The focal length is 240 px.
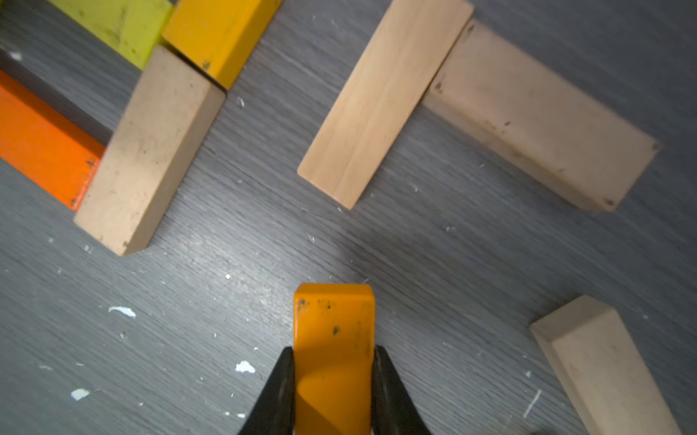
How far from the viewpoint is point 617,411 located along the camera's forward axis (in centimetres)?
10.7

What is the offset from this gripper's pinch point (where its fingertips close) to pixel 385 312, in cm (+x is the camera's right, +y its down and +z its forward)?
(2.4, -0.6, 3.1)

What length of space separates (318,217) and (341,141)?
38 millimetres

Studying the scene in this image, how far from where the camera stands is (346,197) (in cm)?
10.6

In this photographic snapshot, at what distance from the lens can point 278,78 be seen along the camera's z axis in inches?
4.62

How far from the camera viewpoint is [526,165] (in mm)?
106

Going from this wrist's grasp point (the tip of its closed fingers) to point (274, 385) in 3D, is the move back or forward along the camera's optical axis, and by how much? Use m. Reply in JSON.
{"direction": "back", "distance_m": 0.023}

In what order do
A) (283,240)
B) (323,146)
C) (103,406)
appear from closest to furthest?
(323,146) → (283,240) → (103,406)

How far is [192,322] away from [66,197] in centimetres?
8.3

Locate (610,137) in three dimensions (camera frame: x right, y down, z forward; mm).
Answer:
(109, -30, 96)

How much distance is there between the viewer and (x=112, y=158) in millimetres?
114

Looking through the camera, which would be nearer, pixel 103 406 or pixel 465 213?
pixel 465 213

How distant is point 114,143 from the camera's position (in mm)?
113

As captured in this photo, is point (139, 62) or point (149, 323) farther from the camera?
point (149, 323)

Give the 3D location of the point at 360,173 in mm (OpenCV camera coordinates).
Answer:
(10, -18, 104)

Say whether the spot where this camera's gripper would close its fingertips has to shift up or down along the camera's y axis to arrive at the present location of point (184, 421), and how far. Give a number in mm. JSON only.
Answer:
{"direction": "down", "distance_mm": 61}

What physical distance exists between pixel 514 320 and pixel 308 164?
0.123 meters

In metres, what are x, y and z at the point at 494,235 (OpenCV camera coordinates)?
(0.076, 0.007, 0.117)

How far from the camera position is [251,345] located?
134mm

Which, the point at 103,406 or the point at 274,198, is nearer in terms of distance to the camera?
the point at 274,198

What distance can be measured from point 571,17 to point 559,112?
0.150 feet

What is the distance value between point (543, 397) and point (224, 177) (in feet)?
0.638

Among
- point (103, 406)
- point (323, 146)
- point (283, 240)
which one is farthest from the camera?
point (103, 406)

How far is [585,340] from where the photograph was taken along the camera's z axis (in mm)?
106

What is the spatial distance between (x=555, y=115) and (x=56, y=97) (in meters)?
0.240

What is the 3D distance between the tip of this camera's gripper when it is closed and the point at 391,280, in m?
0.045

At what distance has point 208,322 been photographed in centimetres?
13.5
